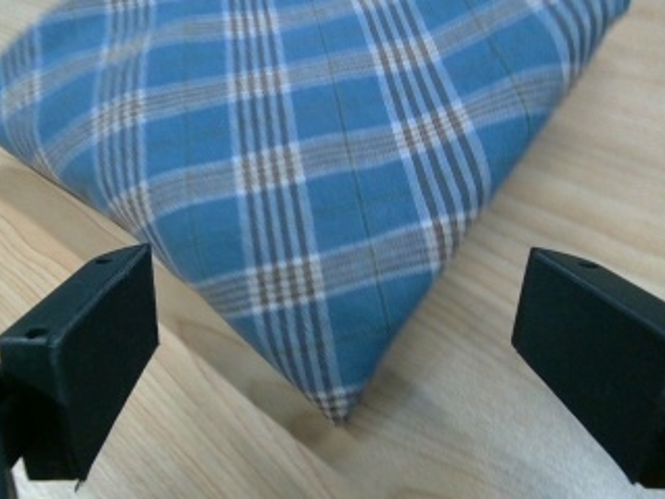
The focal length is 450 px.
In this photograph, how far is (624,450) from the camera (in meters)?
0.069

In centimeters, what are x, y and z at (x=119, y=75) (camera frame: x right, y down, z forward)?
(-7.1, -5.8, 14.4)

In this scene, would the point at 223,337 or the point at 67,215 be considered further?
the point at 67,215

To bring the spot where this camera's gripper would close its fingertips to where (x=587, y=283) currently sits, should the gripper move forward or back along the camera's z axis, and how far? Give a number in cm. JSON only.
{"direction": "back", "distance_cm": 3.8}

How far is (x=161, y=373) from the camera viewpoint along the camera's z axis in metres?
0.122

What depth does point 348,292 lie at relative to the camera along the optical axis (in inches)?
4.37

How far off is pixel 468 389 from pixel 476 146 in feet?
0.209

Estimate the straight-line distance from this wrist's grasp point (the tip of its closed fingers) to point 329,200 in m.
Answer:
0.020

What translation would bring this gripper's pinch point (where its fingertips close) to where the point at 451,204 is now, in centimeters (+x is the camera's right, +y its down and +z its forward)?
(3.1, -1.8, 0.3)

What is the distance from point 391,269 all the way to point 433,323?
0.032 meters

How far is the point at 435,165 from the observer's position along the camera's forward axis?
0.394 feet

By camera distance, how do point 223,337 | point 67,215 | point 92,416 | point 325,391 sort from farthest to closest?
1. point 67,215
2. point 223,337
3. point 325,391
4. point 92,416

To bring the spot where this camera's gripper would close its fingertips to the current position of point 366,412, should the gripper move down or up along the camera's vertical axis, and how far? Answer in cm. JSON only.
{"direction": "down", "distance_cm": 3.6}

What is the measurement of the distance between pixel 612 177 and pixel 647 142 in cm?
2.9

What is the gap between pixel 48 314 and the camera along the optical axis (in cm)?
6.6

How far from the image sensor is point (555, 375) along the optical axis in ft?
0.272

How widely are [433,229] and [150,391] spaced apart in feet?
0.283

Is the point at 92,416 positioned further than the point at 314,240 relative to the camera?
No

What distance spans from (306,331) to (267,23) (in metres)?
0.106

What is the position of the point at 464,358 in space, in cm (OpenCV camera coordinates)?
(3.6, 3.0, 12.8)

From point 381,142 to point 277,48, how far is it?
0.169ft

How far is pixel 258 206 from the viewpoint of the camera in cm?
11.9

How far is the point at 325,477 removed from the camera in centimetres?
10.8

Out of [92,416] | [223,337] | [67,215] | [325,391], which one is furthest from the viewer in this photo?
[67,215]

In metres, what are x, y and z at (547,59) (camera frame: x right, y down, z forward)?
(0.056, -0.050, 0.124)

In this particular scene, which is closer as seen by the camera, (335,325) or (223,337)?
(335,325)

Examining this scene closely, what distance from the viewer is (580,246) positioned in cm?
15.4
